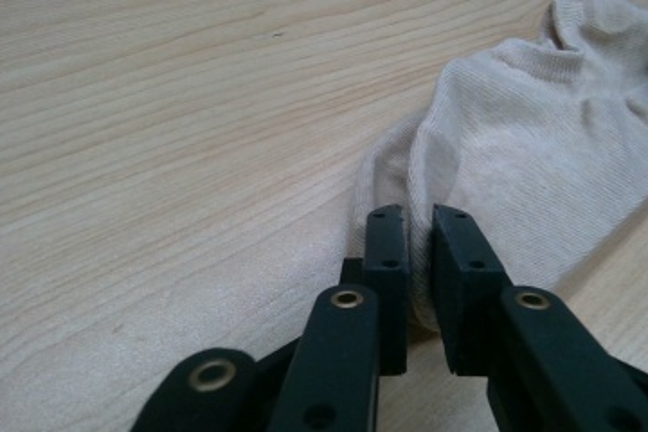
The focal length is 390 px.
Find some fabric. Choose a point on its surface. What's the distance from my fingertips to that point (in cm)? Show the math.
Where the fingertips would meet: pixel (411, 242), depth ~ 11.4 cm
Fabric: pixel (540, 148), depth ~ 14.9 cm
Forward = object depth - fingertip depth = 14.9 - 11.4 = 3.5 cm
Right of the fingertips ~ 5.3 cm
Down from the fingertips ~ -3.3 cm
Straight-line distance = sqrt(forward**2 + right**2 + down**2) = sqrt(3.5**2 + 5.3**2 + (-3.3)**2) = 7.2 cm
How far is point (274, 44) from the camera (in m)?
0.184
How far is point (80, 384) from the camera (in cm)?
9.8
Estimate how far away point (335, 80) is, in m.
0.174
